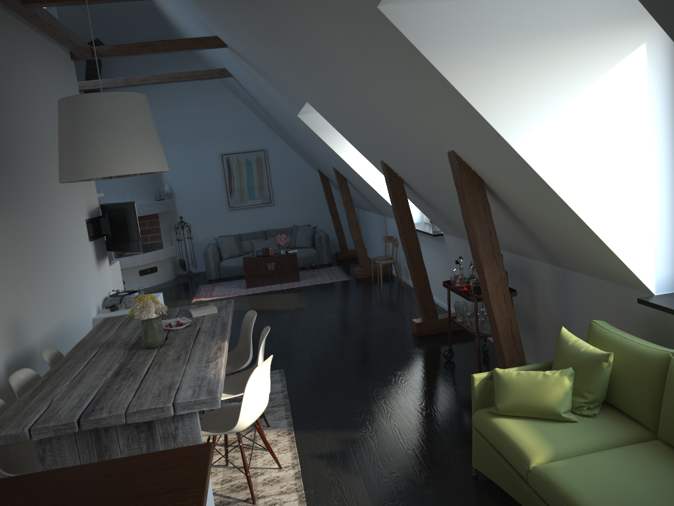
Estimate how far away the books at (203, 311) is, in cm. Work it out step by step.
Edges: (190, 313), (217, 308)
Physical size ≈ 22.6 cm
Size in the image = √((217 - 190)² + (313 - 308)²) = 27 px
Focal length ≈ 580 px
Depth = focal length × physical size / size in the image = 580 × 22.6 / 27 = 485.5 cm
